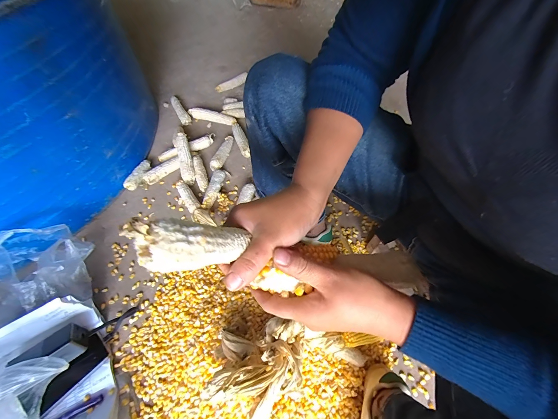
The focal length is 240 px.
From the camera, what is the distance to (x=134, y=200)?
0.74 meters

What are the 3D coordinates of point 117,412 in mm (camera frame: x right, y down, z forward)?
(-311, 391, 466)

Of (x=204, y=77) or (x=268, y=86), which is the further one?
(x=204, y=77)

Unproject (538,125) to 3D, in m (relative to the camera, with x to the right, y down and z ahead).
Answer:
(0.155, -0.050, 0.144)

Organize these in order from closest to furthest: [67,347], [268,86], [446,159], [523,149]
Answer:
1. [523,149]
2. [446,159]
3. [268,86]
4. [67,347]

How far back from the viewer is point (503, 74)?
15.4 cm

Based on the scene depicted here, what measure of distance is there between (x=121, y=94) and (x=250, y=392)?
823 mm

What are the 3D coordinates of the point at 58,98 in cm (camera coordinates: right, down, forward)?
(-47.6, -23.8, 52.3)

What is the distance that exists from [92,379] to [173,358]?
160 mm

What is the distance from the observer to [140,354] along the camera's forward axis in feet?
1.76

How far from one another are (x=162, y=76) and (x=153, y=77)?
0.168ft

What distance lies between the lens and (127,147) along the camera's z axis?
73.8 cm

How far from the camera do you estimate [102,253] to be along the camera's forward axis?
0.64 metres

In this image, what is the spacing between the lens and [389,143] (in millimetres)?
379

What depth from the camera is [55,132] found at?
53.3 cm

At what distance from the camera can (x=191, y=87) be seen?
1.05 m

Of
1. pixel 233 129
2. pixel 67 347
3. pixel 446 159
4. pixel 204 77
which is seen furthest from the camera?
pixel 204 77

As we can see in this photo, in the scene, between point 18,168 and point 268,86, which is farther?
point 18,168

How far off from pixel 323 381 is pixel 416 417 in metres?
0.22

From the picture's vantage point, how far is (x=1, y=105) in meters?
0.44

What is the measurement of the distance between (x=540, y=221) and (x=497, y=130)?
65 millimetres

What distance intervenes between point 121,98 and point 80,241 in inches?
16.48

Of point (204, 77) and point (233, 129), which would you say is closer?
point (233, 129)
